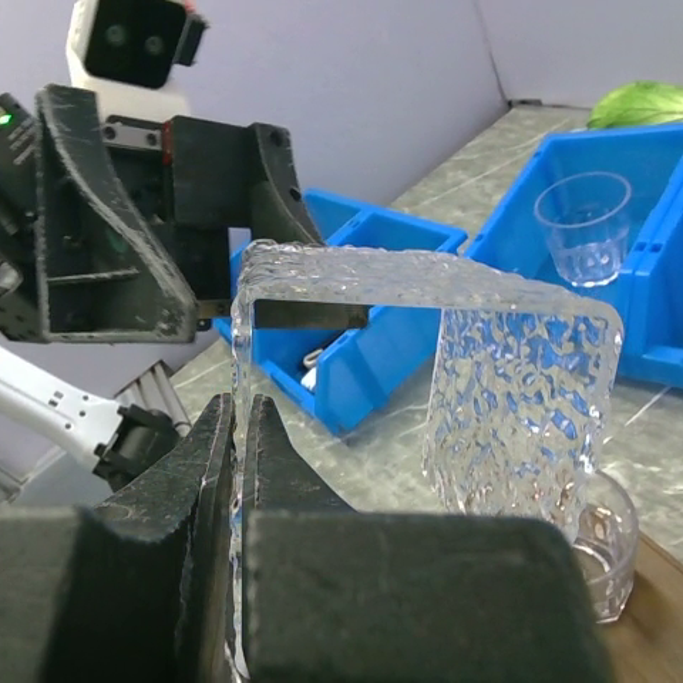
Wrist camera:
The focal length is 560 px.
Q1. What's the end-to-end length of the cup near <581, 195>? Measure in cm. No need to be exact. Write numbers in words.
A1. twelve centimetres

Q2. Estimate depth: the two-compartment blue bin near <659, 157>. Measure in cm. No need to be exact. Write numbers in words.
A2. fifty-five centimetres

Q3. What's the distance from my viewpoint to the cup near <581, 195>? Measure in cm. No need to be exact. Write numbers in words.
A3. sixty centimetres

Q4. Quick check: how far is the two-compartment blue bin near <659, 157> from the cup near <581, 195>? Measure in cm. No need to be exact. Write numbers in words.
A4. eight centimetres

